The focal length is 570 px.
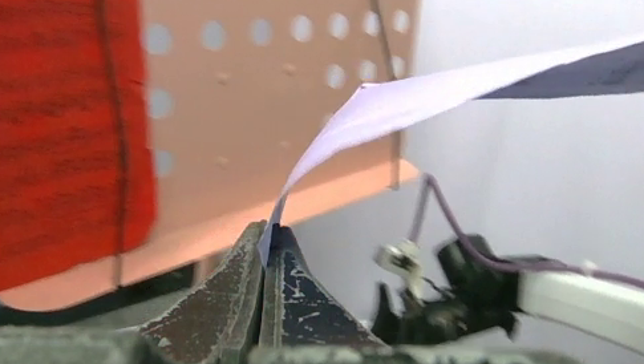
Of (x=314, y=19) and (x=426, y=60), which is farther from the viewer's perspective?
(x=426, y=60)

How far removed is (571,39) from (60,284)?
0.76 m

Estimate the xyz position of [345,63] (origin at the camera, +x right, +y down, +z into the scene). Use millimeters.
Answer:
(20, -104, 498)

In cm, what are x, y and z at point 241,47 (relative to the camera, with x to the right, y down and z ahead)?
(-5.9, -9.8, 41.0)

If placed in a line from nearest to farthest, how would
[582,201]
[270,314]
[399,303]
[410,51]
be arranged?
[270,314] < [410,51] < [582,201] < [399,303]

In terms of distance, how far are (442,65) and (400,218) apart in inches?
11.14

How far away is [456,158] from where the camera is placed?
0.96m

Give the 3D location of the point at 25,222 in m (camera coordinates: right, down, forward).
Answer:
(-0.177, 0.024, 0.333)

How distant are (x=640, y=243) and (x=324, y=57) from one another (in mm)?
588

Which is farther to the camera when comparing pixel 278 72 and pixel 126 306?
pixel 126 306

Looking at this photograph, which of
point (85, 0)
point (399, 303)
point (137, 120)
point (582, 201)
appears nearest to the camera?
point (85, 0)

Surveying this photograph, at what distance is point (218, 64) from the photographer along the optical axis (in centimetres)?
40.0

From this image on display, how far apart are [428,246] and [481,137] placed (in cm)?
21.9

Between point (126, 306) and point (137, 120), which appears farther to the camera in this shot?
point (126, 306)

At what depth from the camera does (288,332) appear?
0.257 ft

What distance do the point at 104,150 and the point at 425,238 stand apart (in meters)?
0.75

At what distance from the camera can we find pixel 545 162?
2.879 feet

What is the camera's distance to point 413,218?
1.04 meters

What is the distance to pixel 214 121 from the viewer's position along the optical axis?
0.41m

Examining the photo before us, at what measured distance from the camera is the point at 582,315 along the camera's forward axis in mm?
591

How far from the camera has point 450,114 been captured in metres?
0.96

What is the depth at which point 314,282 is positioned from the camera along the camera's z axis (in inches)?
4.01

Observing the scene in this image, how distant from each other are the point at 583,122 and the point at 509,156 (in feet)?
0.39
